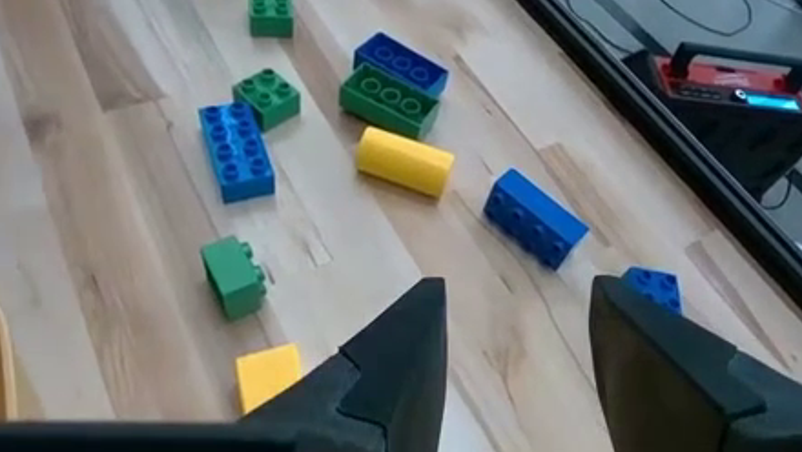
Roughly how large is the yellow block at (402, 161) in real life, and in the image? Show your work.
Real size: about 6.0 cm
Edge pixels: (360, 146), (447, 177)
Apparent size = sqrt((447 - 360)^2 + (177 - 146)^2) = 92 px
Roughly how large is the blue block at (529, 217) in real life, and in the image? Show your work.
Real size: about 6.3 cm
Edge pixels: (492, 187), (570, 249)
Apparent size = sqrt((570 - 492)^2 + (249 - 187)^2) = 100 px
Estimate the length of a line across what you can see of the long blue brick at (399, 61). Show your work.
Real size: about 6.9 cm
Edge pixels: (360, 47), (446, 79)
Apparent size = sqrt((446 - 360)^2 + (79 - 47)^2) = 92 px
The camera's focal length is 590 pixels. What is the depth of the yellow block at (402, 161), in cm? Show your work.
Depth = focal length * real size / apparent size = 590 * 6.0 / 92 = 38.5 cm
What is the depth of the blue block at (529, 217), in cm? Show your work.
Depth = focal length * real size / apparent size = 590 * 6.3 / 100 = 37.2 cm
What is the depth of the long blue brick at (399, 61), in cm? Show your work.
Depth = focal length * real size / apparent size = 590 * 6.9 / 92 = 44.2 cm
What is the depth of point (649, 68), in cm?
130.7
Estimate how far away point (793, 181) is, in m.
1.926
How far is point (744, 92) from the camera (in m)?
1.366
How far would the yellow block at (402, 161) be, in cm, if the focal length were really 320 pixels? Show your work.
Depth = focal length * real size / apparent size = 320 * 6.0 / 92 = 20.9 cm
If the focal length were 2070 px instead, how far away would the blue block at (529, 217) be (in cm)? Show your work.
Depth = focal length * real size / apparent size = 2070 * 6.3 / 100 = 130.4 cm
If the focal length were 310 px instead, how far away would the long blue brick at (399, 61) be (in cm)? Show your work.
Depth = focal length * real size / apparent size = 310 * 6.9 / 92 = 23.2 cm
